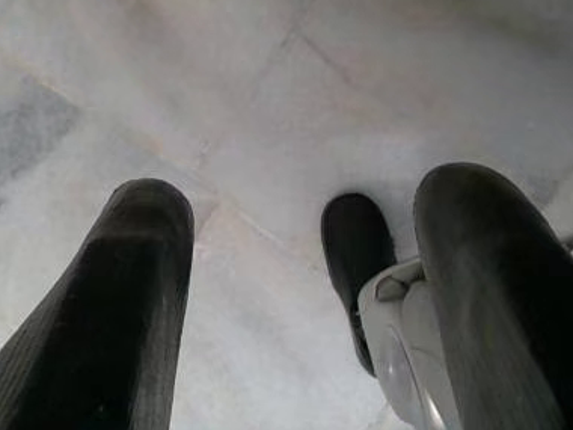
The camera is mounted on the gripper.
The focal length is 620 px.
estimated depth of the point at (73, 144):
26.1 in
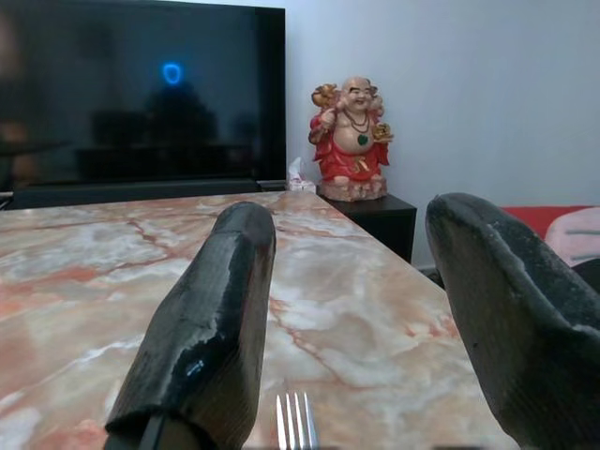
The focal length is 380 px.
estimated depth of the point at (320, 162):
62.1 in
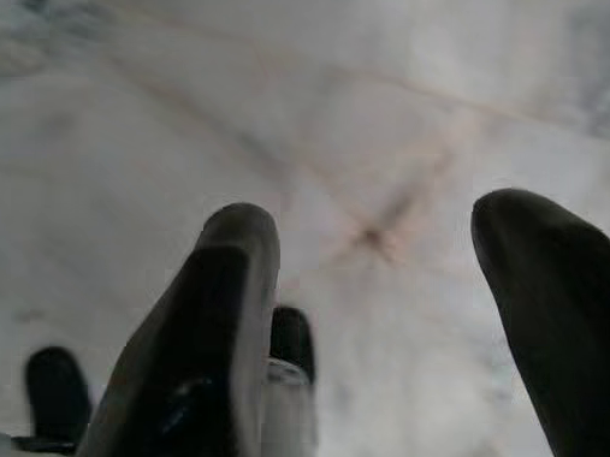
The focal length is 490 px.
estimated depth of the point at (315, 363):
23.5 in
